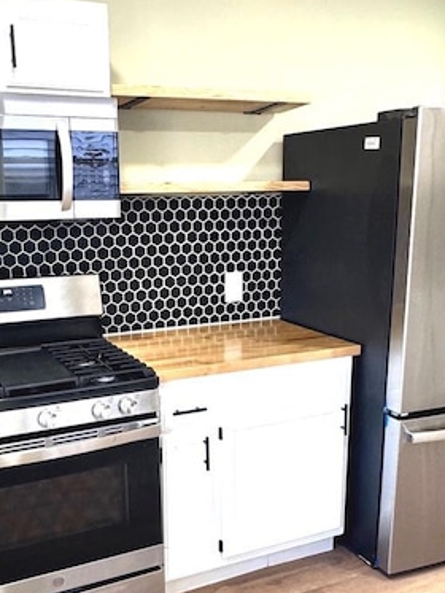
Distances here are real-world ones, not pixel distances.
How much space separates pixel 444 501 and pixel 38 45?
2.30 meters

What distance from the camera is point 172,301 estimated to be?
116 inches

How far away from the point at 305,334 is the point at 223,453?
27.8 inches

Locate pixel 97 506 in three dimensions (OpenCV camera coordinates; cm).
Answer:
(-42, 71, 216)

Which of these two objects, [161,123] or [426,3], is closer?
[161,123]

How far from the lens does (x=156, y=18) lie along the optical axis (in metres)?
2.77

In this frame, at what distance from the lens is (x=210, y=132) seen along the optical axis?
2958 mm

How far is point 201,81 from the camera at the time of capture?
290 centimetres

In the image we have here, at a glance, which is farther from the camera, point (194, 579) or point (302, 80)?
point (302, 80)

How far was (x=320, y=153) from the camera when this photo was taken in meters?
2.88

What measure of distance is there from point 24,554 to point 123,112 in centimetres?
176

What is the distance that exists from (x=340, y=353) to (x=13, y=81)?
1551mm

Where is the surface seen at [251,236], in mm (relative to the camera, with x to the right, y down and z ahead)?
(129, -268, 3118)

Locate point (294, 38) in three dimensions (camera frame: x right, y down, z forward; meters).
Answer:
(0.31, -1.13, 3.08)

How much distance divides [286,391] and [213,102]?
1.19 meters

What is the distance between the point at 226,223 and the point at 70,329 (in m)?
0.88

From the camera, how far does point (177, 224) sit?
2.92 m

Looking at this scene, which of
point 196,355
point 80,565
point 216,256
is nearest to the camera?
point 80,565

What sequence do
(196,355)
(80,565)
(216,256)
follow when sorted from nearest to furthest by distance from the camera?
1. (80,565)
2. (196,355)
3. (216,256)

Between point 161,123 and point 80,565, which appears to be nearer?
point 80,565

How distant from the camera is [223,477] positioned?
2.48m

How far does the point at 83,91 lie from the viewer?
2.28m

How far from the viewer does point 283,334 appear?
291cm
